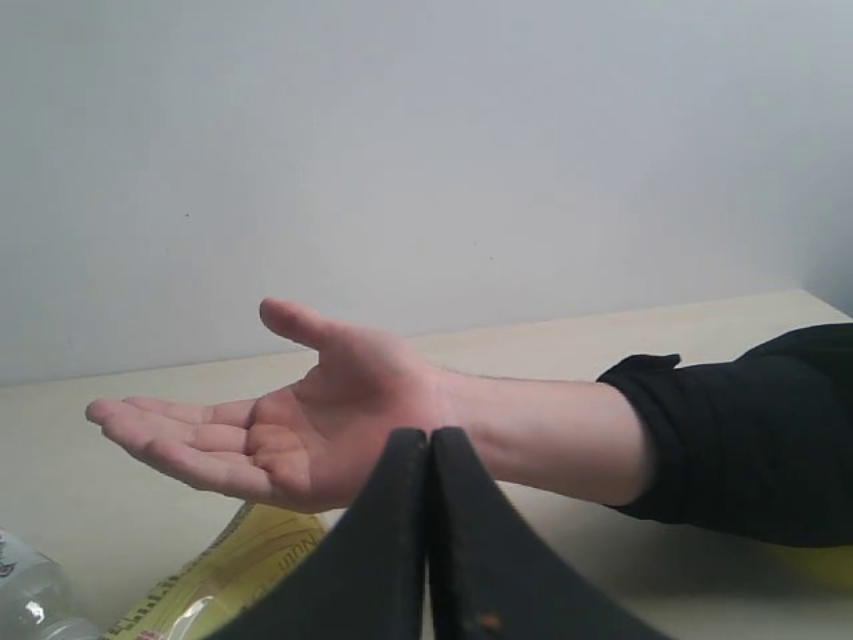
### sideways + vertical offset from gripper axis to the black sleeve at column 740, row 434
Right 5.7 inches, down 3.7 inches.

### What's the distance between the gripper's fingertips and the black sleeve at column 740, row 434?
9.3 inches.

